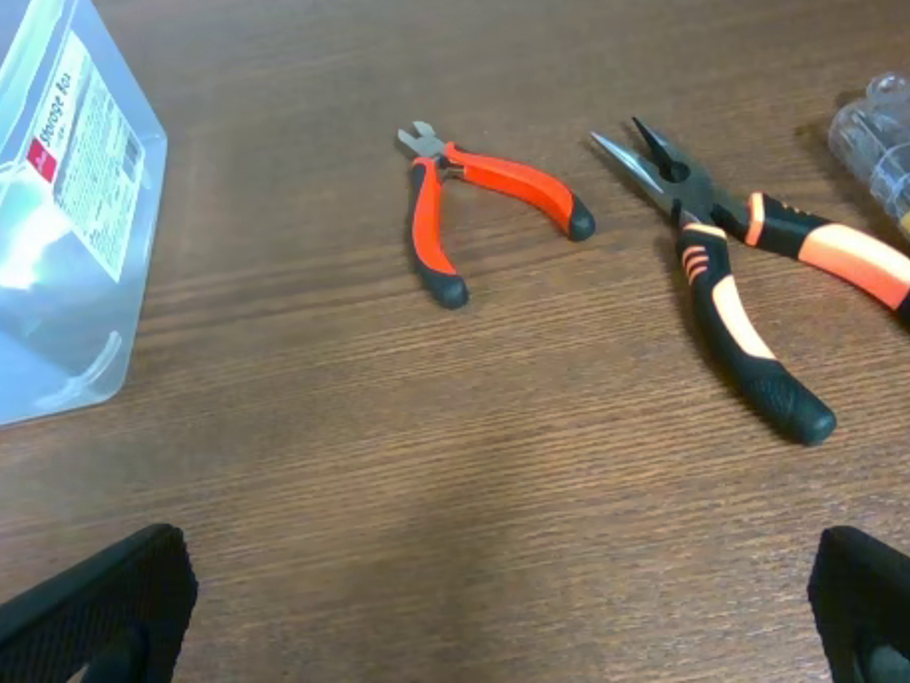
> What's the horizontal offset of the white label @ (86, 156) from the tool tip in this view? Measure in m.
left: 0.162
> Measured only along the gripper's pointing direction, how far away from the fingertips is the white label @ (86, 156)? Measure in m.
0.181
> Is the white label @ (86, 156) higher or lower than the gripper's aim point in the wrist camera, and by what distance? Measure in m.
up: 0.026
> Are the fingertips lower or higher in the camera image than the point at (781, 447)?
lower
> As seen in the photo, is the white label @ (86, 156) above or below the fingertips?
above
